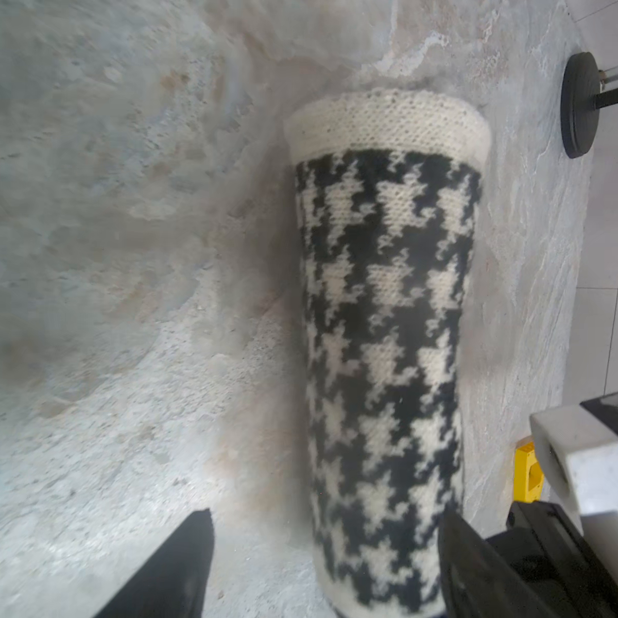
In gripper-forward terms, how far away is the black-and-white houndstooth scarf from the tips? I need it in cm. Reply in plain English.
About 7.2 cm.

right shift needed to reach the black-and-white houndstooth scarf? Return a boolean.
True

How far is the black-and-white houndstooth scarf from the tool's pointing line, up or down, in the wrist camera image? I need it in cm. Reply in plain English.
Move 8.3 cm up.

